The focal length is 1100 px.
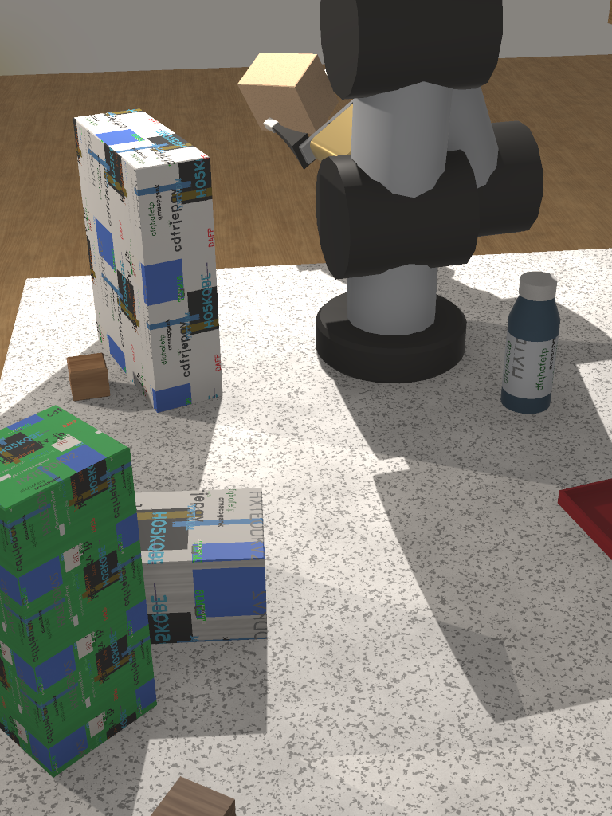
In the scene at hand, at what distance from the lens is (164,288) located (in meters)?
0.888

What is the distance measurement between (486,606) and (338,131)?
0.603m

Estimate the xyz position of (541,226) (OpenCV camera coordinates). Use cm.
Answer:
(70.4, -54.2, 329.2)

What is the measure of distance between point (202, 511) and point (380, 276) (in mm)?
338

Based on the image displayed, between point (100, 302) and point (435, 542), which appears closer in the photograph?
point (435, 542)

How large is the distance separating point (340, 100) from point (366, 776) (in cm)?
416.1

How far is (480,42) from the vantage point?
2.767ft

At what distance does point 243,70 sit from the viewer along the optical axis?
4.943 m

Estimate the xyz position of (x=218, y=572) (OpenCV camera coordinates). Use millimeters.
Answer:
(-53, 100, 669)

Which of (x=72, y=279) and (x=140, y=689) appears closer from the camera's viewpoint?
(x=140, y=689)

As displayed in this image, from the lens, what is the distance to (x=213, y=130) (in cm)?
416.0

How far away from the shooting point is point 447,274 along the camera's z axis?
1.187 m

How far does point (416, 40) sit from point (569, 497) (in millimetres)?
360

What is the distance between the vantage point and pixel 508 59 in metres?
5.087

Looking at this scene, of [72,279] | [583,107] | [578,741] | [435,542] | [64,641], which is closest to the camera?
[64,641]

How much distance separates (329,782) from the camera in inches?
23.69

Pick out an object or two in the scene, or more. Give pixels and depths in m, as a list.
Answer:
- bottle [531,345]: 0.902 m

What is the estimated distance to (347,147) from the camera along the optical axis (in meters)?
1.130
